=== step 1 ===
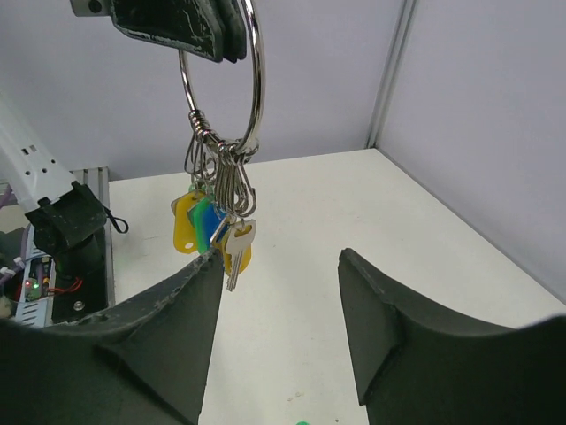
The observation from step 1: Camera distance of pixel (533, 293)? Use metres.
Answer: 0.604 m
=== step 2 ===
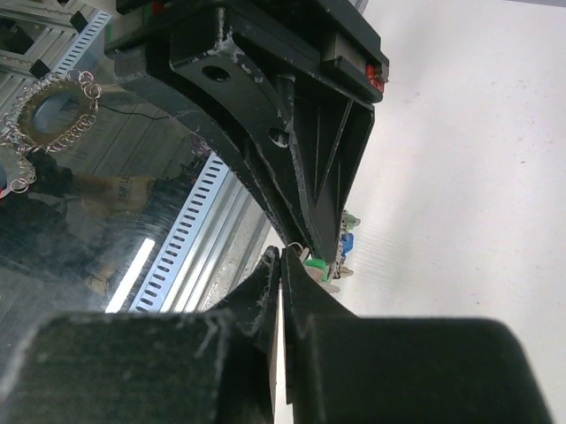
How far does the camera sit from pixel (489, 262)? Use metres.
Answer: 0.390 m
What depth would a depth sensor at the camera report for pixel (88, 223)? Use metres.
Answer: 0.480 m
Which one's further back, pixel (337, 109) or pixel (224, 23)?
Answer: pixel (337, 109)
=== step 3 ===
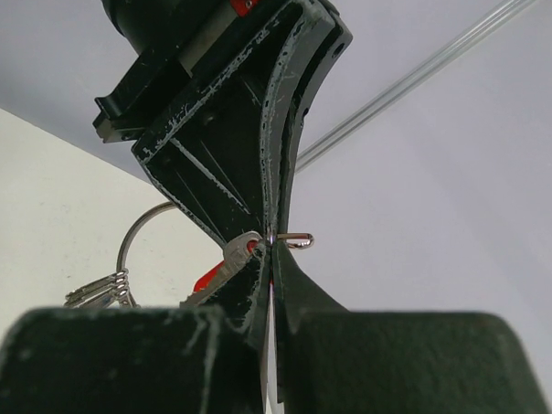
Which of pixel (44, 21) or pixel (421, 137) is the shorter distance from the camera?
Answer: pixel (44, 21)
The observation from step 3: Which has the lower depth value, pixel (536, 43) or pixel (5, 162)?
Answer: pixel (5, 162)
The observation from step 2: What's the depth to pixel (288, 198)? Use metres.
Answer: 0.146 m
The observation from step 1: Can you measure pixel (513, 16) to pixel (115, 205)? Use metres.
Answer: 0.824 m
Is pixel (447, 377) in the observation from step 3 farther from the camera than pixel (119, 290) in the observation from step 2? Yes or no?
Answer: no
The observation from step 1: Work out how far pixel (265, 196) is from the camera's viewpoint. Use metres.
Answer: 0.755 m
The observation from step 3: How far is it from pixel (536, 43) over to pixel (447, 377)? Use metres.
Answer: 0.915 m
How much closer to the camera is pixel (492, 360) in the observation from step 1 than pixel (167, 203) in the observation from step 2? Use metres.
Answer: 0.430 m
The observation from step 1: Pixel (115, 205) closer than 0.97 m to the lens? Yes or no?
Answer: yes
